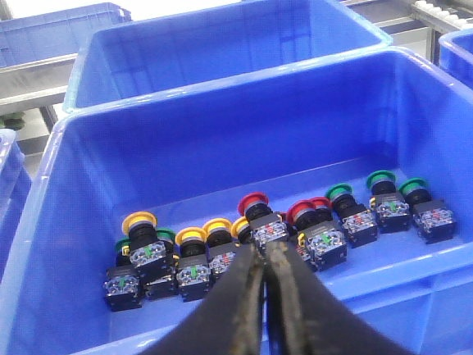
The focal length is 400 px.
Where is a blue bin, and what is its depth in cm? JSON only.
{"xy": [156, 55], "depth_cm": 75.2}
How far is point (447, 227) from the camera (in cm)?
44.6
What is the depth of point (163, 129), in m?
0.490
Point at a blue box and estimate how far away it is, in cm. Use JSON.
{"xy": [31, 38], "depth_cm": 132.3}
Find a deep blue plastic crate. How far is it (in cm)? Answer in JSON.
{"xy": [15, 182], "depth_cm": 42.4}
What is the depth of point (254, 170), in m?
0.561
